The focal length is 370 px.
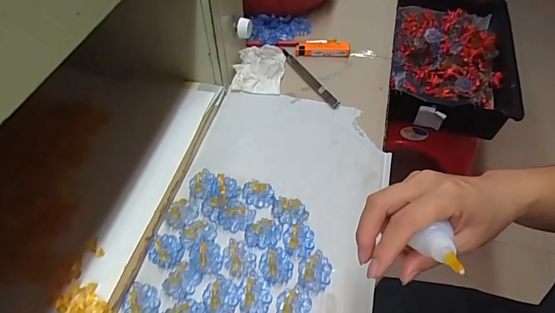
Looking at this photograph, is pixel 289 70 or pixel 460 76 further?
pixel 460 76

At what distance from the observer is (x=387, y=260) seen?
0.239m

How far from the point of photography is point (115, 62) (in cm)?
49.8

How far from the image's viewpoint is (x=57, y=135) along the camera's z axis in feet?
1.389

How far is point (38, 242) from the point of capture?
36.2cm

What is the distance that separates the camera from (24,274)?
345 millimetres

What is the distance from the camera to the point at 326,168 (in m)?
0.436

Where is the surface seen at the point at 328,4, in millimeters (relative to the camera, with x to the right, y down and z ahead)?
(94, -279, 688)

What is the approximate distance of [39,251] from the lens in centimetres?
35.8

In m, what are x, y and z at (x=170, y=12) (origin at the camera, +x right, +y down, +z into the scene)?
(-0.127, -0.170, 0.442)

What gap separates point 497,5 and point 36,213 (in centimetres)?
104.4

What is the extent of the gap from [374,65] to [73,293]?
462 mm

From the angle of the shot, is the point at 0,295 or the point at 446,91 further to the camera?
the point at 446,91

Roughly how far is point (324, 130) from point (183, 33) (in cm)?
21.1

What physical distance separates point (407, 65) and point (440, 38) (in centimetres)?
8.6

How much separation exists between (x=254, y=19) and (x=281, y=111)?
188mm

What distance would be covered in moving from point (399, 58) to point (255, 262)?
66.9 cm

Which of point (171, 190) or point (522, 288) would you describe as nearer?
point (171, 190)

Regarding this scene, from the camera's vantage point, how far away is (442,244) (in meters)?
0.229

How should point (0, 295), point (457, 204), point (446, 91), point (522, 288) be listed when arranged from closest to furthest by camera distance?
point (457, 204) → point (0, 295) → point (522, 288) → point (446, 91)

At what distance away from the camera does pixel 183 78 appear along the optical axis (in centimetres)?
49.8

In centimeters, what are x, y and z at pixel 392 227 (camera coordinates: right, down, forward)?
(7.4, 4.5, 24.1)

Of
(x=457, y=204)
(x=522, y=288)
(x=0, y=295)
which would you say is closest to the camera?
(x=457, y=204)
